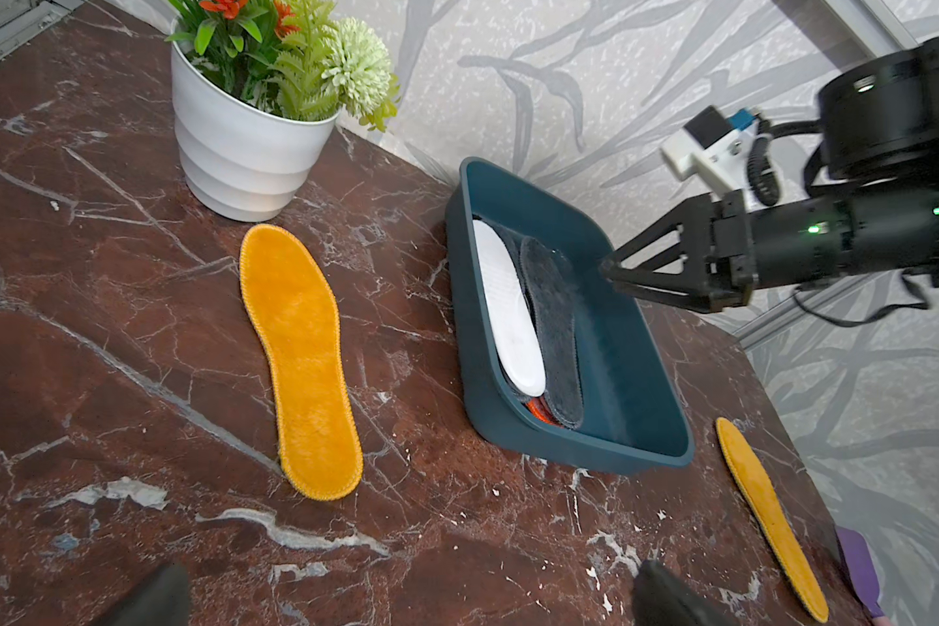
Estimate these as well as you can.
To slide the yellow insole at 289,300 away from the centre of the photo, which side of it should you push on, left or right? right
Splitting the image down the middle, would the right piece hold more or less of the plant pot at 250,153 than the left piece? less
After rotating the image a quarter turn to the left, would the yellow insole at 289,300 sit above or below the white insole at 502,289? below
